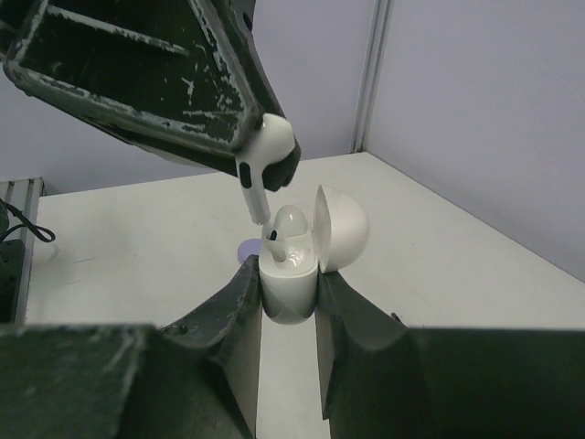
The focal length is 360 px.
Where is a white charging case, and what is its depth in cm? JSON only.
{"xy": [291, 260], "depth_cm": 12.0}
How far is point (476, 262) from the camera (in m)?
0.542
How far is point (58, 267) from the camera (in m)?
0.456
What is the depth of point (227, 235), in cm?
54.6
